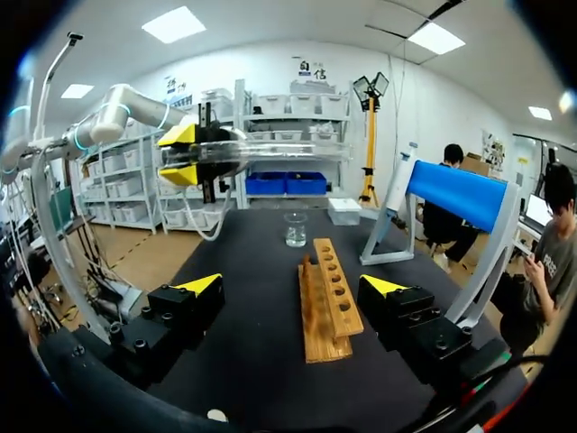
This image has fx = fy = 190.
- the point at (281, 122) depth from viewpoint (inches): 84.2
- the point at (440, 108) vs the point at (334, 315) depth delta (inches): 73.5
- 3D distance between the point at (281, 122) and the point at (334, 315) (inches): 90.0
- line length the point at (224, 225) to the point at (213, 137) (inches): 20.5
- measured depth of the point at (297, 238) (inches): 20.9
